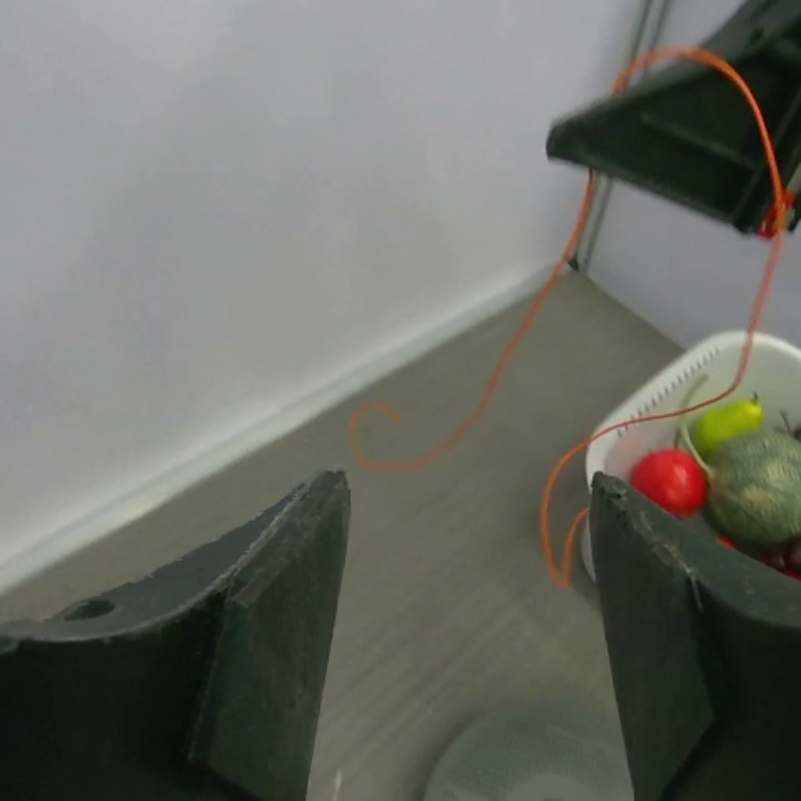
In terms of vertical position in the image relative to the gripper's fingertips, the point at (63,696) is further down.
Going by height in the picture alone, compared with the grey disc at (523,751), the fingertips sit higher.
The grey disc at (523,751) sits 433 mm from the gripper's fingertips.
